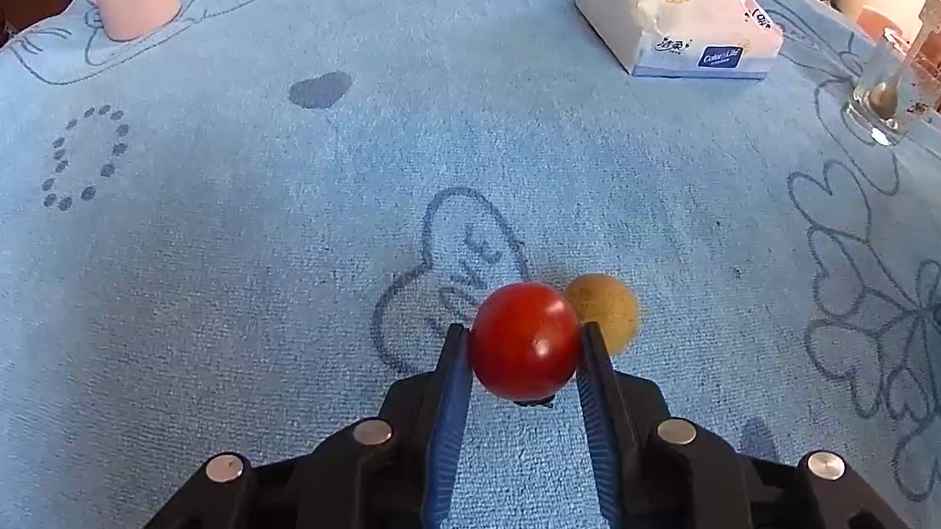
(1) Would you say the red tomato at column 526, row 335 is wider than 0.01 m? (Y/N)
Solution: Y
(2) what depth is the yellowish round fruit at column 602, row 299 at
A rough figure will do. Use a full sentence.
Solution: From where the picture was taken, the yellowish round fruit at column 602, row 299 is about 0.16 m away.
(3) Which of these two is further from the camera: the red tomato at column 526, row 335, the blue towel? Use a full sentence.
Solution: Comparing how far the red tomato at column 526, row 335 and the blue towel are from the camera, the farther is the blue towel.
